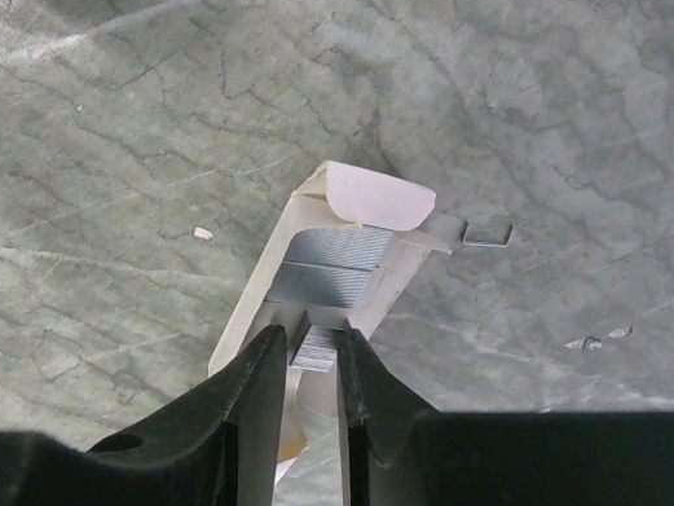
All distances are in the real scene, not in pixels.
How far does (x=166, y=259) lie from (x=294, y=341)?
0.042 meters

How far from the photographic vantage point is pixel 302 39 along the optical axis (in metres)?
0.115

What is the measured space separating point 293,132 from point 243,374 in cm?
5.4

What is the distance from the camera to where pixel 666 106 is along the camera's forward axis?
13.4 cm

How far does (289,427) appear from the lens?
167 millimetres

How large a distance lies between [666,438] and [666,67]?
0.123m

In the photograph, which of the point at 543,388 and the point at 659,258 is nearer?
the point at 659,258

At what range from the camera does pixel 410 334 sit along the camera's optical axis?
6.39 inches

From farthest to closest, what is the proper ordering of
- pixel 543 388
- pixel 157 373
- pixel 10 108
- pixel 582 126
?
1. pixel 543 388
2. pixel 157 373
3. pixel 582 126
4. pixel 10 108

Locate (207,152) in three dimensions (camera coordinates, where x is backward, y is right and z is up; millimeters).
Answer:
(-125, -29, 22)

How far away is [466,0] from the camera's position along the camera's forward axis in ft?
0.378

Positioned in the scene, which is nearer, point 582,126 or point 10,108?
point 10,108

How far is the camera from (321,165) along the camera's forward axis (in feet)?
0.422

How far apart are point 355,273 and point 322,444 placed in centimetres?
7.1

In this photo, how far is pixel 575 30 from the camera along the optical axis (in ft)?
0.399

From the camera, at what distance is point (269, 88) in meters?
0.119

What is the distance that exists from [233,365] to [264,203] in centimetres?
4.0

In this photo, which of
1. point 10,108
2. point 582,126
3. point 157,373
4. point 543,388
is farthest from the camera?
point 543,388

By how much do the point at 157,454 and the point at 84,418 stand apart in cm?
11.3

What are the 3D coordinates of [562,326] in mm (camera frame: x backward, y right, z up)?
(-169, 68, -22)

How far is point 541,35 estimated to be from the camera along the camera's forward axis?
0.398 ft

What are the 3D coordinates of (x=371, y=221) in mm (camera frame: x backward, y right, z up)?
(-131, 8, 7)

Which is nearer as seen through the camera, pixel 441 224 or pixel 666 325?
pixel 441 224
